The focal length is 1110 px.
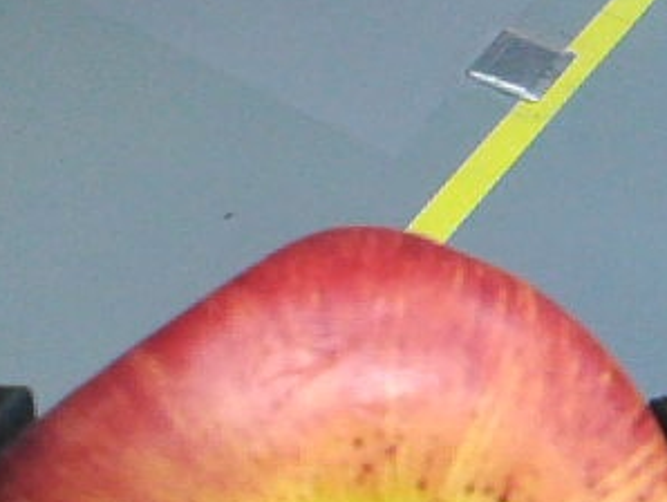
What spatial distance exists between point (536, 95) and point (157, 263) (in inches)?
22.73

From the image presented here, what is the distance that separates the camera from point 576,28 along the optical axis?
1.632 meters

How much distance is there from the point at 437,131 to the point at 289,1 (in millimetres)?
379

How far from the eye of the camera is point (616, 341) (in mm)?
1295

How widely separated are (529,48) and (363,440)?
157.8cm

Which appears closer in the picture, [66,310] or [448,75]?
[66,310]

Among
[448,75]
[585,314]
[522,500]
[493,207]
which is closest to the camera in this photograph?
[522,500]

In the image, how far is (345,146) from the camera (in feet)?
5.047

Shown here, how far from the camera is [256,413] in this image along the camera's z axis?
9.8 cm

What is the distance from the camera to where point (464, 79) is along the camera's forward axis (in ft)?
5.236

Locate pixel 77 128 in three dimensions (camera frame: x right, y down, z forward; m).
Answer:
(-0.375, -0.180, 1.621)

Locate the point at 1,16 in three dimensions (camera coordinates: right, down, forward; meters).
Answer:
(-0.542, -0.383, 1.804)

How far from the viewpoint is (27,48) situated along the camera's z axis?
1748 millimetres

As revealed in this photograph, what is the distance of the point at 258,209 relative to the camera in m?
1.486

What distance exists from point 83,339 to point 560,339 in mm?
1330

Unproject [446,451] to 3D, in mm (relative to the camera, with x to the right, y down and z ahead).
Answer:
(10, 18, 99)

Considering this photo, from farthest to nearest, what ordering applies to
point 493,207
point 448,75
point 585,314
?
point 448,75 → point 493,207 → point 585,314

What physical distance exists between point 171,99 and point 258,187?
23.3 centimetres

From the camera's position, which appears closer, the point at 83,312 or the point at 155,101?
the point at 83,312

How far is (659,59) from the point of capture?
5.150 ft

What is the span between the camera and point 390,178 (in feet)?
4.907

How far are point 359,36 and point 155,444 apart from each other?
161.4 cm
